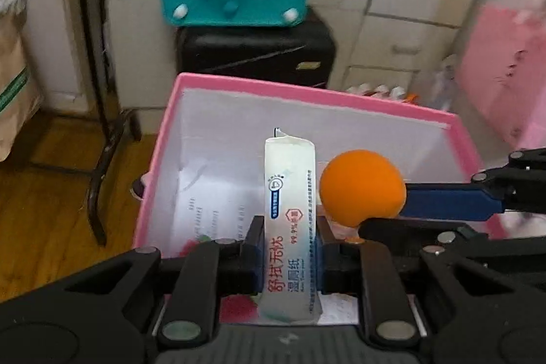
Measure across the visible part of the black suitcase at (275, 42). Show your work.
Real size ≈ 35.6 cm
Endpoints: (176, 33), (336, 49)
Apparent size = √((336 - 176)² + (49 - 33)²) = 161 px
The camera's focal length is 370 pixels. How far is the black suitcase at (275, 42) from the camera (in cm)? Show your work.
Distance from the camera = focal length · real size / apparent size = 370 · 35.6 / 161 = 81.8 cm
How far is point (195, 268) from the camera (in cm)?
9.1
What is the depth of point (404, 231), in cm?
14.3
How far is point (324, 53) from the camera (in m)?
0.795
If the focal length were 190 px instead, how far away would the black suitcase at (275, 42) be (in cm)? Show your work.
Distance from the camera = focal length · real size / apparent size = 190 · 35.6 / 161 = 42.0 cm
